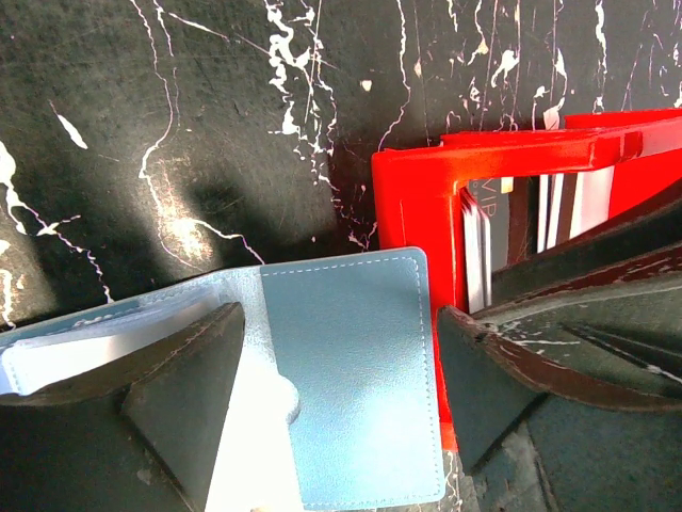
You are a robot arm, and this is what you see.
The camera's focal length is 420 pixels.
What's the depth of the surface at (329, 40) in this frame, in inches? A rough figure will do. It's about 6 in away.
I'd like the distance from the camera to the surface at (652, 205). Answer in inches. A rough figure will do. Estimated at 5 in.
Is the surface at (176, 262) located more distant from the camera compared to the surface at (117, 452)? yes
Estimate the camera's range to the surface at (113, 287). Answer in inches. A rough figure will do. 5 in or so.
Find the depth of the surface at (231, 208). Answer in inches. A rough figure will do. The camera is 6 in from the surface at (231, 208).
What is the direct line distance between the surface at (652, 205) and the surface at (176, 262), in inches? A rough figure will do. It's about 6 in.
